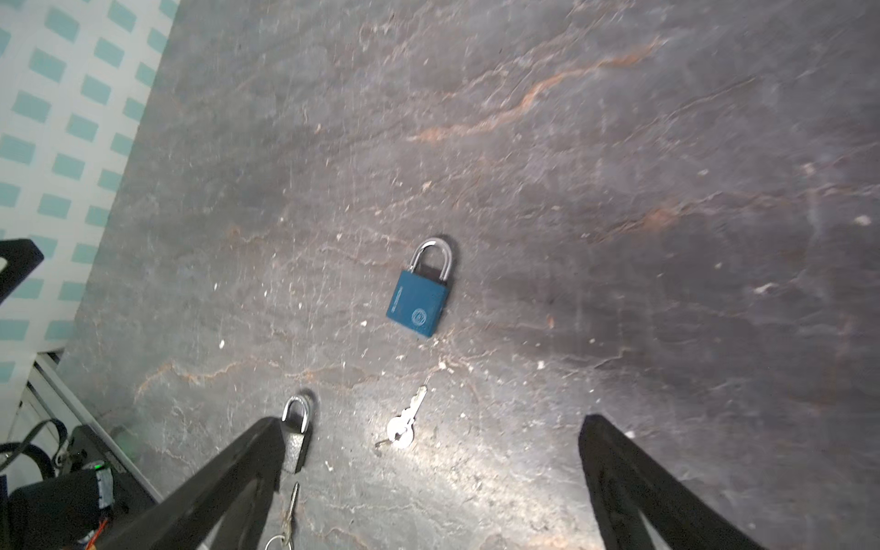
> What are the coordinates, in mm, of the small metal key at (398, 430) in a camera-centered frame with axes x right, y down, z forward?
(-24, 110, 217)
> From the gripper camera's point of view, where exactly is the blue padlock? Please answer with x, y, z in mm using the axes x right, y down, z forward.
(-9, 20, 212)
